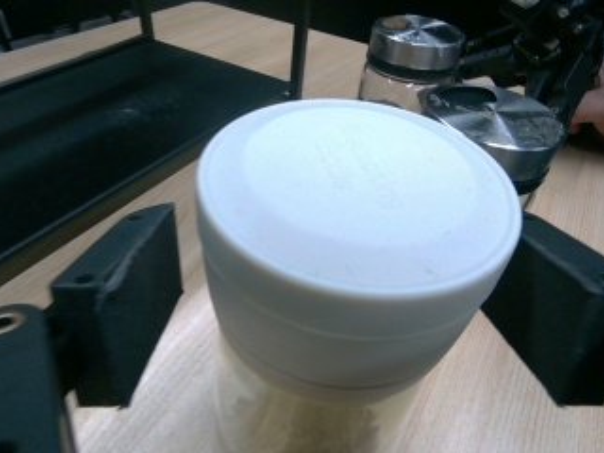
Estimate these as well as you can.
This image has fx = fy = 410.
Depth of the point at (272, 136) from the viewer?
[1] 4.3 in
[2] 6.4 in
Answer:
1
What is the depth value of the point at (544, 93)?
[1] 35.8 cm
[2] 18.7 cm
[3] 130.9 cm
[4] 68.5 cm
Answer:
1
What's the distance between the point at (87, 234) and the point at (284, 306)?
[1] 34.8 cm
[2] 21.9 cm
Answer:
2
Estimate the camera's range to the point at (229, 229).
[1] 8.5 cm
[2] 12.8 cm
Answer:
1
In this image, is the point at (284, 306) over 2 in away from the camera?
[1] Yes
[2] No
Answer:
1
